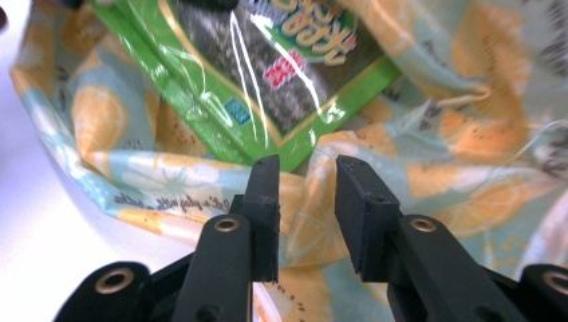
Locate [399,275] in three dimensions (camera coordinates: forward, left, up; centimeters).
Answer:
(6.7, -2.7, -2.6)

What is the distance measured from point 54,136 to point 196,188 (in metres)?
0.081

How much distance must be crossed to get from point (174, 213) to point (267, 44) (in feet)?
0.275

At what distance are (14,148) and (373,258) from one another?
8.41 inches

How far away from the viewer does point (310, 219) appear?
93 millimetres

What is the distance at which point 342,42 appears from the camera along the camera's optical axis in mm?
139

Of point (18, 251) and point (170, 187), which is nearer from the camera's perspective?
point (170, 187)

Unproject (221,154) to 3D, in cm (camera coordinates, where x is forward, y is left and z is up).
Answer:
(12.0, 2.5, 0.2)

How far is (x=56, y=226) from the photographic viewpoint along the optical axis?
151 mm

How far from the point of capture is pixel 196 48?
0.133 metres

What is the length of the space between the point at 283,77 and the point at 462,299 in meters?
0.109

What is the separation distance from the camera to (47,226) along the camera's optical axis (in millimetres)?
151

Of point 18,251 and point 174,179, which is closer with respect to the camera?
point 174,179

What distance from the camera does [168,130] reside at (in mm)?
165

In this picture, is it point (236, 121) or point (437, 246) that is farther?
point (236, 121)

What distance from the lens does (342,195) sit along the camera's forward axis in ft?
0.289

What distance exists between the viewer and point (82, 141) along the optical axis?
0.118 metres

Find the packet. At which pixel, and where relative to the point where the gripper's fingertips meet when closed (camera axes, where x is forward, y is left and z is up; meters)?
(268, 74), offset (0.020, 0.016, 0.046)

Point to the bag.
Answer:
[436, 134]
